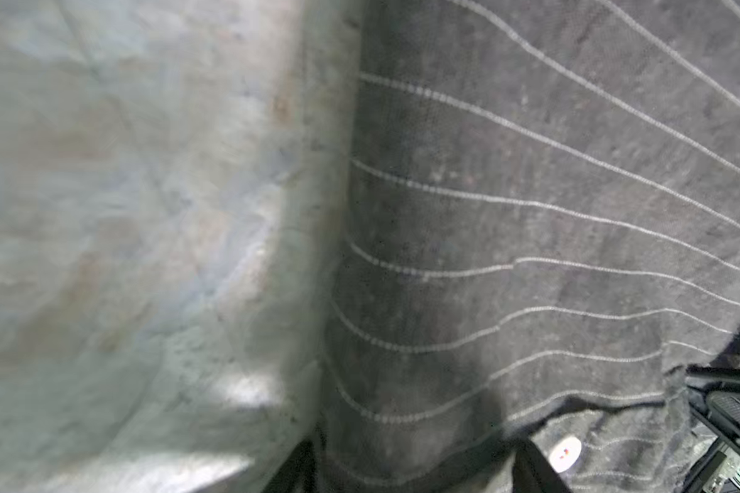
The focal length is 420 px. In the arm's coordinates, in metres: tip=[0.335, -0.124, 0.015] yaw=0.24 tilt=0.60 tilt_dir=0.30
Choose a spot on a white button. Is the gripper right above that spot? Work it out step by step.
White button: pixel (566, 453)
Where the gripper would land: (408, 460)
Error right in the picture: about 0.049 m
Error up in the picture: about -0.024 m
Picture right, in the arm's axes = (cos(yaw), sin(yaw)) = (cos(0.24), sin(0.24)) = (0.971, 0.238)
Picture up, in the arm's axes = (-sin(yaw), cos(yaw)) = (-0.238, 0.971)
Move = error right * picture right + error up * picture up = 0.049 * (0.971, 0.238) + (-0.024) * (-0.238, 0.971) = (0.053, -0.012) m
Goal = tip + move = (0.335, -0.124) + (0.053, -0.012) = (0.388, -0.136) m
Length of the move = sqrt(0.053^2 + (-0.012)^2) = 0.054 m
Lined up (within 0.02 m)? 0.054 >= 0.02, so no
